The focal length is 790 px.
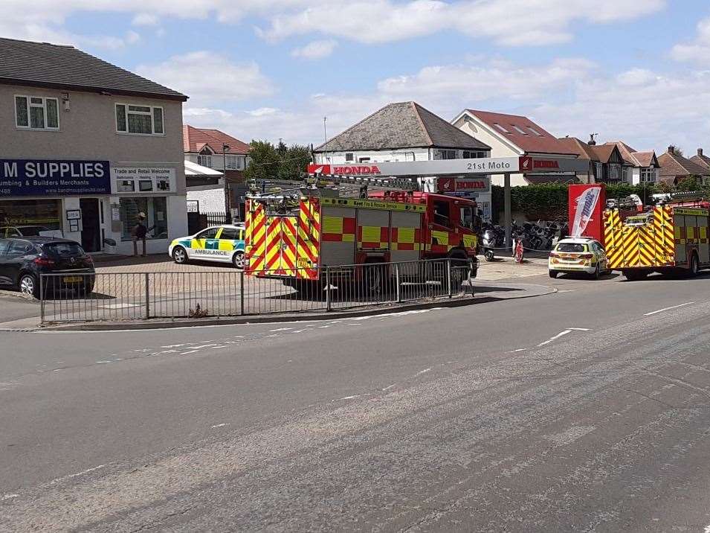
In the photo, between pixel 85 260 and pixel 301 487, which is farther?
pixel 85 260

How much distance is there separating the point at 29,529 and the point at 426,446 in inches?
126

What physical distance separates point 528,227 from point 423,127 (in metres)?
14.8

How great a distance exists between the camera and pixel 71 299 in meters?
16.4

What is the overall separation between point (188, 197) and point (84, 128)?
1610 centimetres

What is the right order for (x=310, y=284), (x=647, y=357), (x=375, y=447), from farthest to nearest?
1. (x=310, y=284)
2. (x=647, y=357)
3. (x=375, y=447)

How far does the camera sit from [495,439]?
23.0 ft

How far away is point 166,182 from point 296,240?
14774mm

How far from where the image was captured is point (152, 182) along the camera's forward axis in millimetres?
31769

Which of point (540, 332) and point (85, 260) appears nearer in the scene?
point (540, 332)

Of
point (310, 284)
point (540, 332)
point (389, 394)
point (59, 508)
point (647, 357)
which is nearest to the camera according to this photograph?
point (59, 508)

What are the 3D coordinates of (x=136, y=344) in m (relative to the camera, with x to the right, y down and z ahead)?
(-3.62, 1.29, 13.16)

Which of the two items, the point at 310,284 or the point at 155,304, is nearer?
the point at 155,304

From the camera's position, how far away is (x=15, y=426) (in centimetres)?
767

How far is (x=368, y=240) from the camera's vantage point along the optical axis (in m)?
20.4

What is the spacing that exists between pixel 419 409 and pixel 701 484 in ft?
9.44

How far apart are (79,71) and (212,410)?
2579 cm

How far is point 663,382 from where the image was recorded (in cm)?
948

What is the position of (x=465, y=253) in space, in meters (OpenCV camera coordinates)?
(3.35, -0.40, 24.18)

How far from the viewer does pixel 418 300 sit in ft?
62.5

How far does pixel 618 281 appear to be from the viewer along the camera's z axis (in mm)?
27682

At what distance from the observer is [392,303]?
60.2 ft

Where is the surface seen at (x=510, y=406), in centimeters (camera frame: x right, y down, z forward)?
(161, 145, 824)
